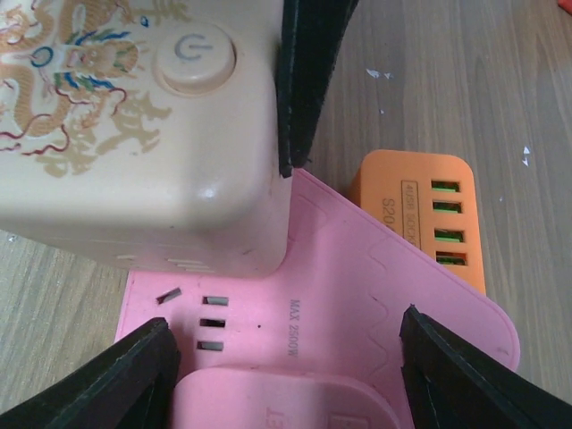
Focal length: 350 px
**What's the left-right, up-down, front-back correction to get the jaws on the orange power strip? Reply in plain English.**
Approximately 2.1 inches to the right, 0.7 inches up and 2.4 inches forward.

